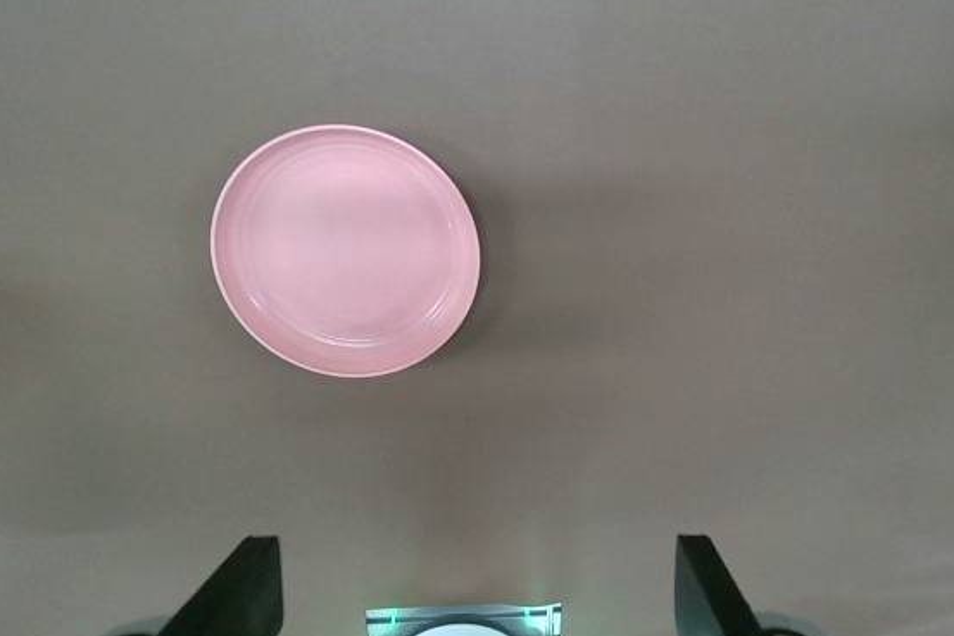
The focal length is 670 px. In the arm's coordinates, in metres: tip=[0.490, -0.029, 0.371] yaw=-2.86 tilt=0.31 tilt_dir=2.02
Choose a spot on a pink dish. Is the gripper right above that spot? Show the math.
Pink dish: at (347, 245)
Spot straight below the gripper: (480, 189)
Error right in the image ≈ -0.104 m
Error up in the image ≈ -0.040 m
Image right, in the arm's axes = (cos(yaw), sin(yaw)) = (cos(-2.86), sin(-2.86)) = (-0.961, -0.278)
Image up, in the arm's axes = (-sin(yaw), cos(yaw)) = (0.278, -0.961)
Move = error right × image right + error up × image up = -0.104 × (-0.961, -0.278) + (-0.040) × (0.278, -0.961) = (0.089, 0.067) m
New position = tip + move = (0.490, -0.029) + (0.089, 0.067) = (0.579, 0.038) m
Length of the move = √(0.089² + 0.067²) = 0.111 m
Lined up (within 0.02 m)? 0.111 ≥ 0.02, so no
